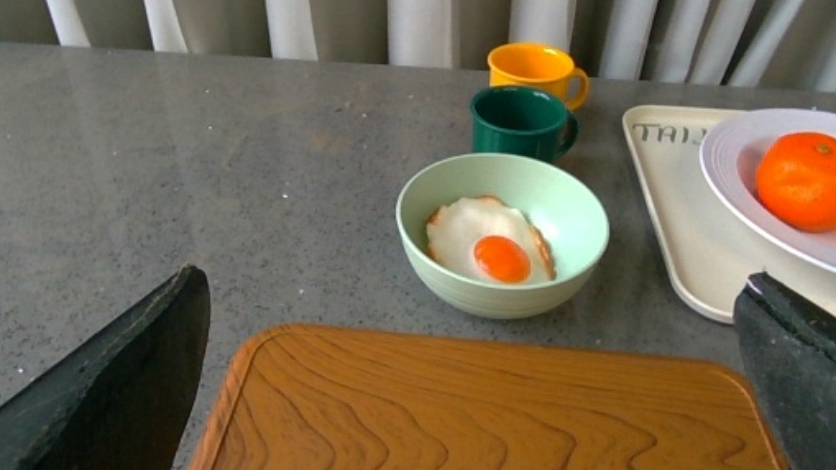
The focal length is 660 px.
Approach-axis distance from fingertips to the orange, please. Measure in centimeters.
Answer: 30.6 centimeters ahead.
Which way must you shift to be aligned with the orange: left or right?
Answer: From what I can see, right.
